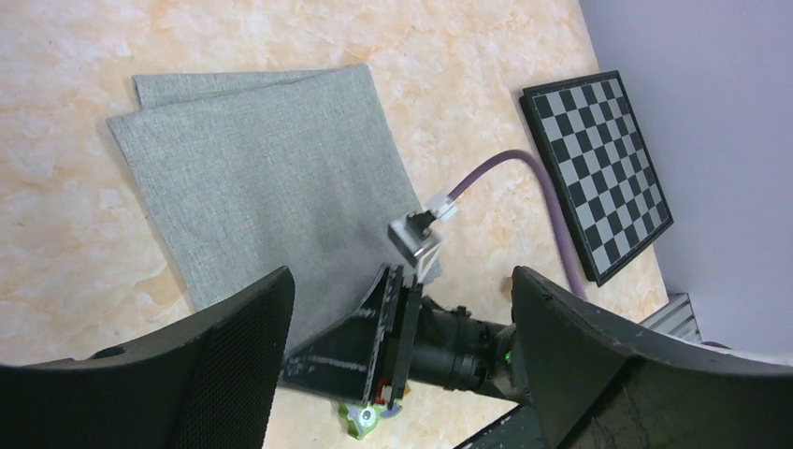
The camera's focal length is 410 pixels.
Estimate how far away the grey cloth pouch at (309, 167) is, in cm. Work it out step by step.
True size ≈ 25.5 cm
Edges: (164, 236), (389, 130)
Size in pixels = √((389 - 164)² + (236 - 130)²) = 249 px
Depth = focal length × true size / size in pixels = 410 × 25.5 / 249 = 42.0 cm
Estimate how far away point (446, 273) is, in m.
0.476
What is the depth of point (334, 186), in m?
0.418
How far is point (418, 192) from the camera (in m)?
0.476
